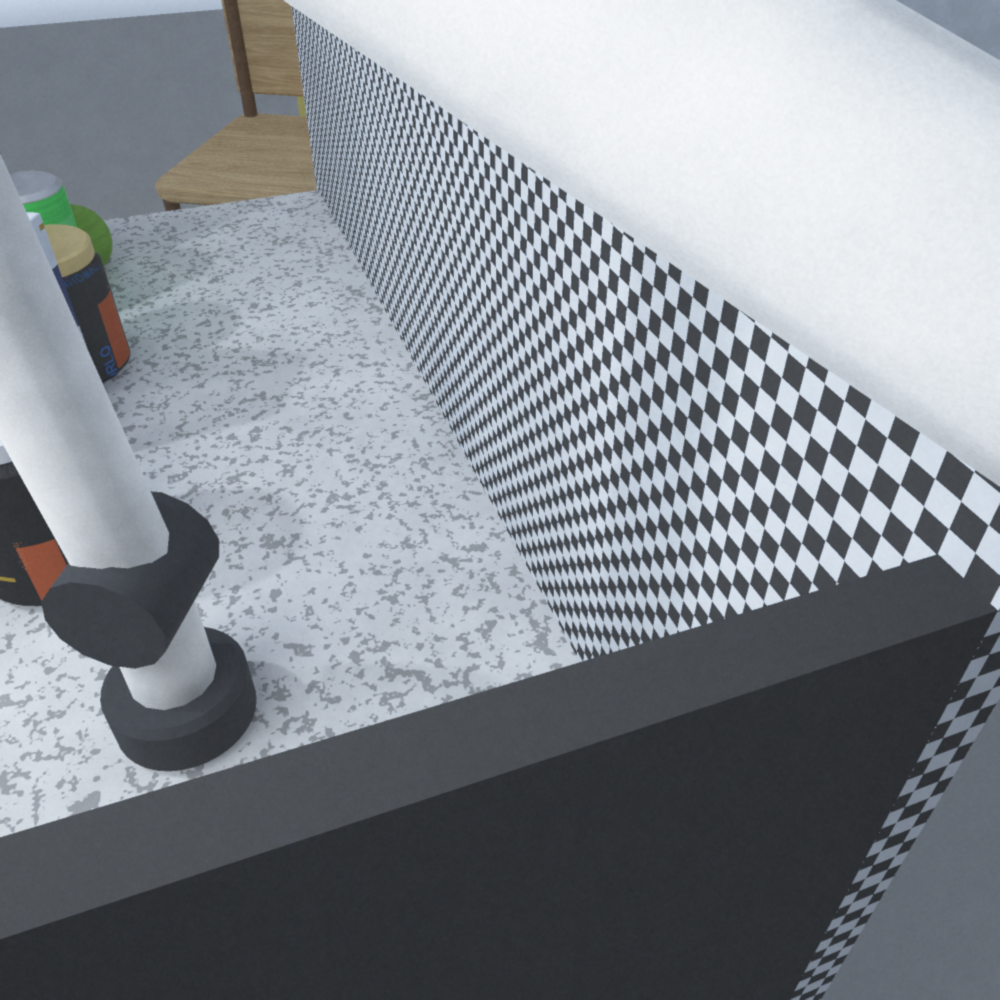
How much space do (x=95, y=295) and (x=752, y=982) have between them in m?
0.641

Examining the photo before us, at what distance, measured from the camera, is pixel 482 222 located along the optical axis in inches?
19.65

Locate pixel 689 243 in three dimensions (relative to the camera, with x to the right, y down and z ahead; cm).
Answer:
(2.6, -3.5, 12.4)

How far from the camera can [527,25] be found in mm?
119

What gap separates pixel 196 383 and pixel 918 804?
62.6cm

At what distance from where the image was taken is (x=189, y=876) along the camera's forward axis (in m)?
0.160

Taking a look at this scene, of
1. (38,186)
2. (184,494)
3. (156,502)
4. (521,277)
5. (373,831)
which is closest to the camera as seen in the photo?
(373,831)

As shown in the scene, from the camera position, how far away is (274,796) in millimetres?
172

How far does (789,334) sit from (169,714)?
40.2 cm

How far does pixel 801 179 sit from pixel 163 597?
348 mm

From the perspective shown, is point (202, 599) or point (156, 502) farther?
point (202, 599)

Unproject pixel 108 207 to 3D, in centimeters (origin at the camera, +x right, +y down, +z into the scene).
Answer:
(-116.8, -87.3, 267.6)

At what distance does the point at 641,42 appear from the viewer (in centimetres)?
11.3

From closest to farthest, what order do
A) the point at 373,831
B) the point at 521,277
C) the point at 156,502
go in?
the point at 373,831 < the point at 156,502 < the point at 521,277

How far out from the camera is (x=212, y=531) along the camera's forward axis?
433mm

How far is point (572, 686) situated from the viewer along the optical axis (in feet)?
0.629

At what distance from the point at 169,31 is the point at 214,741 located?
4633mm

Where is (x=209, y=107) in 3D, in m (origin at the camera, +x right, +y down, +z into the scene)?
(-1.093, -1.476, 3.373)

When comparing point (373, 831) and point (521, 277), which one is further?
point (521, 277)

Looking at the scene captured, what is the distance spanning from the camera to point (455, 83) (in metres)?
0.131

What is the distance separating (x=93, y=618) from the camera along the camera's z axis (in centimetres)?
39.3

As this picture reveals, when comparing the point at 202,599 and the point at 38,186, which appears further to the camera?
the point at 38,186

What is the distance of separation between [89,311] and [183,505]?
1.154 ft
